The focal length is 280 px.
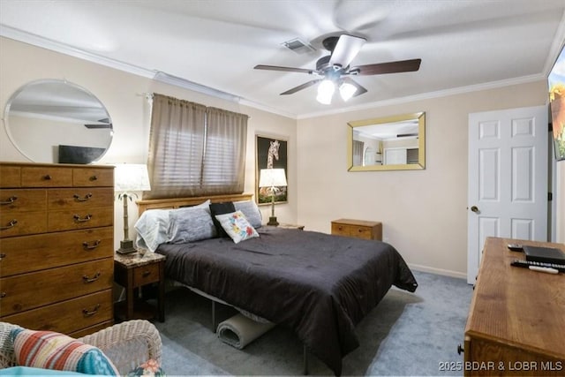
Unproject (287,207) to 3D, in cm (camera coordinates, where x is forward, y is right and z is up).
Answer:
(505, 9, -35)

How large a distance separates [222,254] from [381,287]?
1441 millimetres

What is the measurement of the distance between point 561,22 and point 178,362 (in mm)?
3814

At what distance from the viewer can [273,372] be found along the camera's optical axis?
193cm

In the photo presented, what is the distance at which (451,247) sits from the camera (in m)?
3.75

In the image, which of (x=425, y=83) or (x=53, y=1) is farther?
(x=425, y=83)

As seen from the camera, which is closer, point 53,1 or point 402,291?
point 53,1

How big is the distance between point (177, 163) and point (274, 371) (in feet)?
7.89

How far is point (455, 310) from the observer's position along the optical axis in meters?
2.78

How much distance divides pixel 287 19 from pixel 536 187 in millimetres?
3165

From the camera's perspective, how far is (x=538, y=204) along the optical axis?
3031 millimetres

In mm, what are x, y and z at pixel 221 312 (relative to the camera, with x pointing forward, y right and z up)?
(2764, -610, -1237)

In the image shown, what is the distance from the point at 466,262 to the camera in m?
3.65

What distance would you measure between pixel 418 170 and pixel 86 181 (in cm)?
392

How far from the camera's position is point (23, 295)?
189cm

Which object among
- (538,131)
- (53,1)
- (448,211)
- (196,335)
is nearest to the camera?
(53,1)

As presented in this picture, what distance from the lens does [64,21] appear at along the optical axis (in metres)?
2.10

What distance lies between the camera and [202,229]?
3.05 m

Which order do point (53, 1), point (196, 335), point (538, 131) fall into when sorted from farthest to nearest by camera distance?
point (538, 131), point (196, 335), point (53, 1)

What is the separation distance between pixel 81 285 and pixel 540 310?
2.77 metres

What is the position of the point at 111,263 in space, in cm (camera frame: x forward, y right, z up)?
(234, -144, -63)

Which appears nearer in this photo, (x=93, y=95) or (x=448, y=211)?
(x=93, y=95)

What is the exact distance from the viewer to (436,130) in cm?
382
